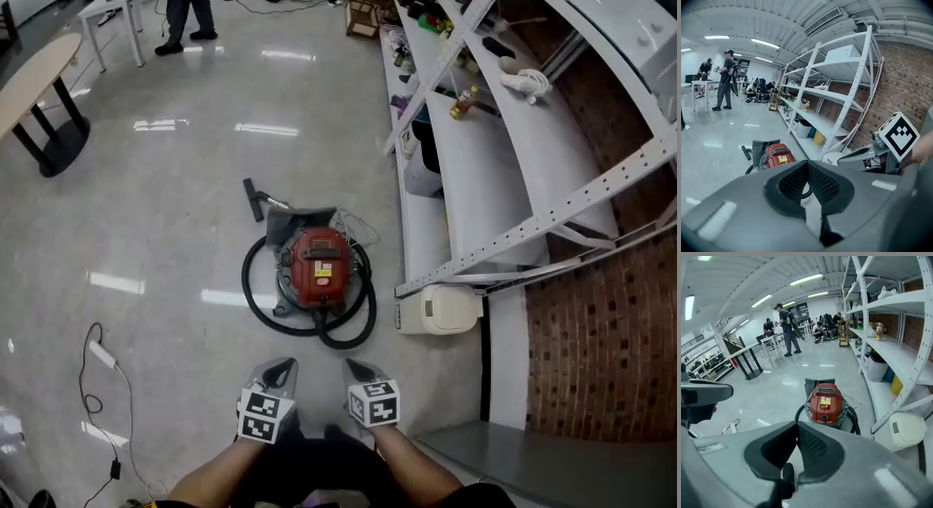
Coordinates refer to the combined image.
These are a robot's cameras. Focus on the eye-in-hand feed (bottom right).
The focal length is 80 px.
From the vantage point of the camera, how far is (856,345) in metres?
1.720

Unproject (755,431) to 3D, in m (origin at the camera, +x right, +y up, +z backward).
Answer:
(-0.046, -0.046, -0.061)

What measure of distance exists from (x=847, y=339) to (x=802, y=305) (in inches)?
168.86

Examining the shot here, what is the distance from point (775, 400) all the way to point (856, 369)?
148.8 centimetres

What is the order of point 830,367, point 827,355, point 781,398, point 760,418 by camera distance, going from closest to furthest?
point 760,418, point 781,398, point 830,367, point 827,355

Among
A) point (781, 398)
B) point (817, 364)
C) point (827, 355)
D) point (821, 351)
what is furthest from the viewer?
point (821, 351)

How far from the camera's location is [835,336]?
327.5 cm

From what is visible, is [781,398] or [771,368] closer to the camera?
[781,398]

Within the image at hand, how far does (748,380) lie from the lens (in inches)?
71.88

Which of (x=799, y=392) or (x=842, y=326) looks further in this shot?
(x=842, y=326)

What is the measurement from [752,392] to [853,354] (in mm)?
2466

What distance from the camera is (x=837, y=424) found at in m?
0.493

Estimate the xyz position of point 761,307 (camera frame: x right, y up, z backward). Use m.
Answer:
(-2.528, 4.414, -3.387)

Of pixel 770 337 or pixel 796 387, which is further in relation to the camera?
pixel 770 337

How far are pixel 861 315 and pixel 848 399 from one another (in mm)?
3014

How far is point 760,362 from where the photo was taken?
2730mm

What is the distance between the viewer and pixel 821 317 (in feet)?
13.564

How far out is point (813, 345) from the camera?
9.910ft

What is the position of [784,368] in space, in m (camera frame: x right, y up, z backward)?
(-0.543, 0.334, -1.948)

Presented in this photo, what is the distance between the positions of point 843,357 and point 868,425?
61.85 inches

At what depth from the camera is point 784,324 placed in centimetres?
209.5

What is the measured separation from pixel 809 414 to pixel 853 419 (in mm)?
496

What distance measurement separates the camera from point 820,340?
10.816ft
